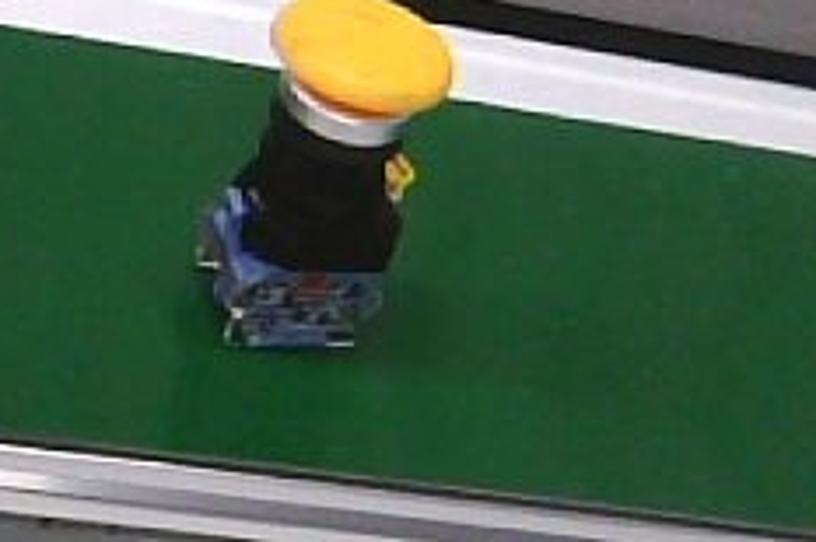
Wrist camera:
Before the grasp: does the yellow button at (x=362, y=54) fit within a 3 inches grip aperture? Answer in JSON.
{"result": true}
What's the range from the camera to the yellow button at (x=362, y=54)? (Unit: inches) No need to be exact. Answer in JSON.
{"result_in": 13}
